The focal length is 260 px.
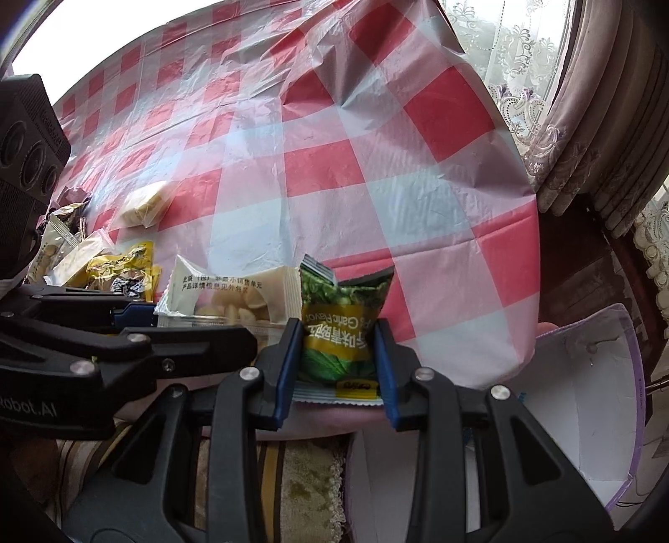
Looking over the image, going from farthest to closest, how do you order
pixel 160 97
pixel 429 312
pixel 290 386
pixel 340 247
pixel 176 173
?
pixel 160 97 > pixel 176 173 > pixel 340 247 > pixel 429 312 > pixel 290 386

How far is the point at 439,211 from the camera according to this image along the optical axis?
0.514 ft

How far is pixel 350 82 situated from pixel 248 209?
0.153m

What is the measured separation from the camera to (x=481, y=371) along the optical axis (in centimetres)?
11.2

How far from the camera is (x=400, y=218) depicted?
0.159m

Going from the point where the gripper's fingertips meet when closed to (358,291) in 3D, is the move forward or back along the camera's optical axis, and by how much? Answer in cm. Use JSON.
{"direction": "back", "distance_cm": 2.2}

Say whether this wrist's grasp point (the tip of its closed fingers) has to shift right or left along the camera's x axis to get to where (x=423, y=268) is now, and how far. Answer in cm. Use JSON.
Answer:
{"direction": "right", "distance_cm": 4.8}

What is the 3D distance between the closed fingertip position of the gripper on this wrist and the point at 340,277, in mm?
30

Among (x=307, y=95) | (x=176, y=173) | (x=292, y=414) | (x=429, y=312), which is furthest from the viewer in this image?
(x=307, y=95)

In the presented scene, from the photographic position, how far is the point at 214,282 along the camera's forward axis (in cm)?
10.8

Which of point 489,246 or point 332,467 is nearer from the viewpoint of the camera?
point 332,467

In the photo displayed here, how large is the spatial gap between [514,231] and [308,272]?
0.126m

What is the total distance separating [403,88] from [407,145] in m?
0.049

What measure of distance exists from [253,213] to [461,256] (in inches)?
5.45

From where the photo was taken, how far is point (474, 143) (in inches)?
5.61

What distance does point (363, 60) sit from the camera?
18.2 centimetres

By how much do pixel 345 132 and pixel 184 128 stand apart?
207 mm

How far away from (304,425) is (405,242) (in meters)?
0.116

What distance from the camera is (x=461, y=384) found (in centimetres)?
11.0

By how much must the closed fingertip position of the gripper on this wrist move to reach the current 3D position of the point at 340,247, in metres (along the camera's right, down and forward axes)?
(0.000, -0.044, 0.022)

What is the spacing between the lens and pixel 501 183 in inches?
5.55

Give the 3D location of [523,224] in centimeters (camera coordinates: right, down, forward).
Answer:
(11.6, -2.2, 13.0)

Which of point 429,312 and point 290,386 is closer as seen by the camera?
point 290,386

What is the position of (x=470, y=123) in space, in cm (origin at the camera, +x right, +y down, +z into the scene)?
(8.9, -9.2, 14.0)

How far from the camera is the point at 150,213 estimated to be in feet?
0.515

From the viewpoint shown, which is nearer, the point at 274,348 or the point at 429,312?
the point at 274,348

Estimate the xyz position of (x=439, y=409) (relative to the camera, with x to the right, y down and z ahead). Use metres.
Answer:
(0.029, 0.043, 0.060)
